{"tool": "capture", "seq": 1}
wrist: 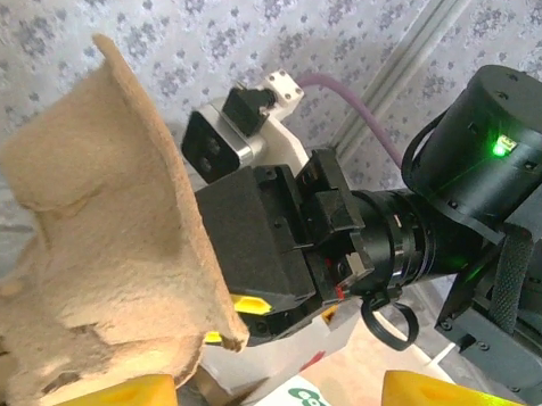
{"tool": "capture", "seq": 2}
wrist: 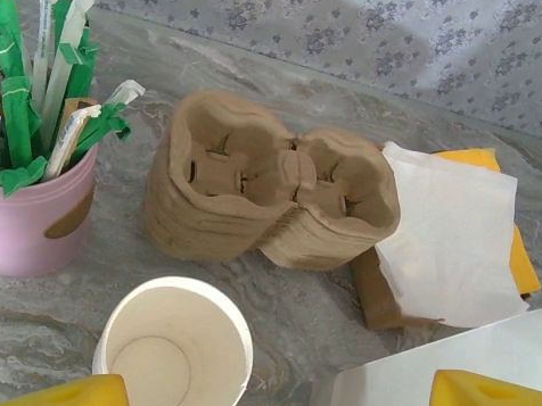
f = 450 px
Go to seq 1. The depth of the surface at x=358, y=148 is 0.969 m.
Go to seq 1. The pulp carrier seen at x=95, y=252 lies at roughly 0.120 m from the camera.
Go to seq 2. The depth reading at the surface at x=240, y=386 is 0.255 m.
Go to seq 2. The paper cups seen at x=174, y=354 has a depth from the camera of 0.347 m.
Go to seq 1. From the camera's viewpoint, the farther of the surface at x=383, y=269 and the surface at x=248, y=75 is the surface at x=248, y=75.
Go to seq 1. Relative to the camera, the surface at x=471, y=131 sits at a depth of 0.199 m.
